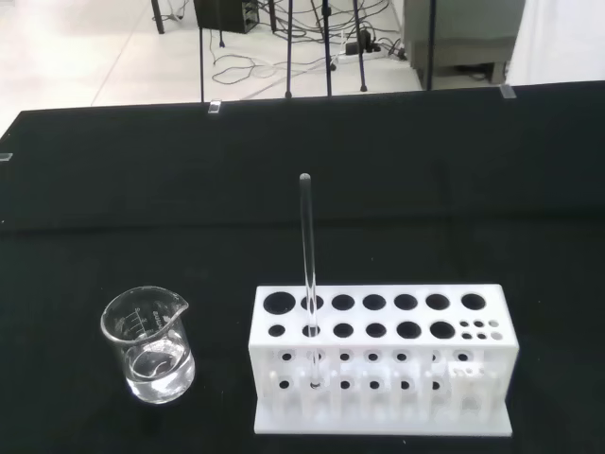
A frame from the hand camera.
the depth at the spot at pixel (519, 283)?
=> approx. 65.2 cm
the depth at the white test tube rack near (381, 358)?
=> approx. 50.2 cm
the depth at the spot at pixel (421, 288)?
=> approx. 53.6 cm
the depth at the spot at pixel (177, 320)?
=> approx. 53.7 cm
the depth at the spot at pixel (587, 302)?
=> approx. 62.7 cm
the depth at the spot at pixel (460, 397)?
=> approx. 51.3 cm
How far is the spot at pixel (166, 54) from where the picture was taken?
=> approx. 285.6 cm
what is distance of the spot at pixel (89, 354) to the camera
=> approx. 61.1 cm
